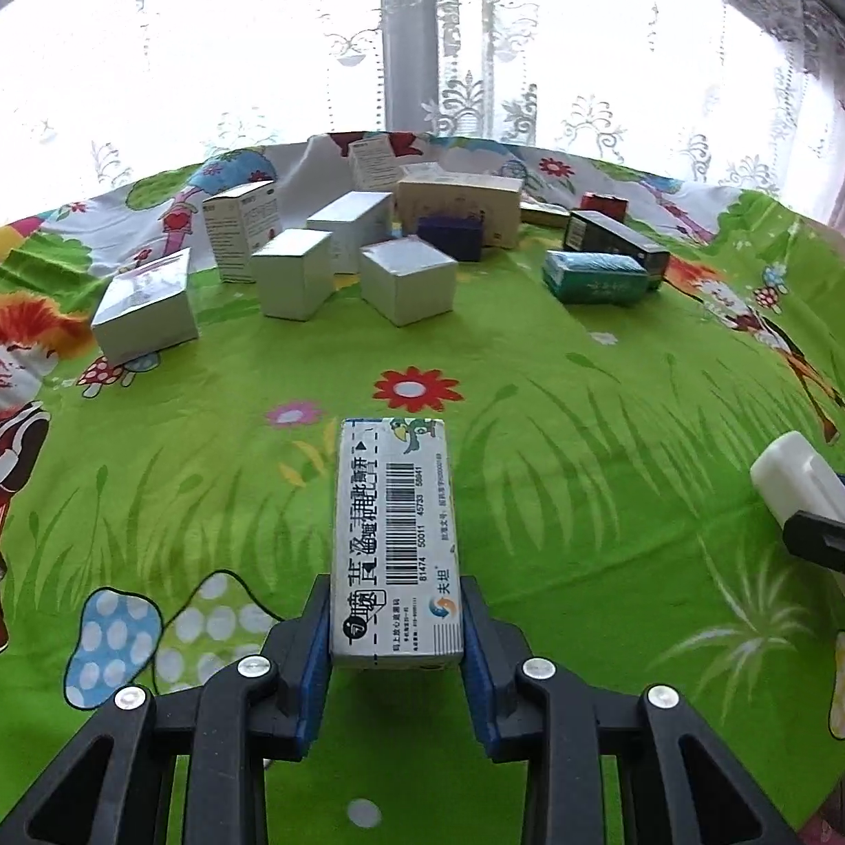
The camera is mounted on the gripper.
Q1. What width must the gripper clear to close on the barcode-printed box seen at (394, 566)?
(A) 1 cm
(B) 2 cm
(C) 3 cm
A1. (C)

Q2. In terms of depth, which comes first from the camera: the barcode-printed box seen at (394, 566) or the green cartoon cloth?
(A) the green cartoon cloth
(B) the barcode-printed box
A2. (B)

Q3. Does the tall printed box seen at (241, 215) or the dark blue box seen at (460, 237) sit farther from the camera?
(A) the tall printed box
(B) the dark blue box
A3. (B)

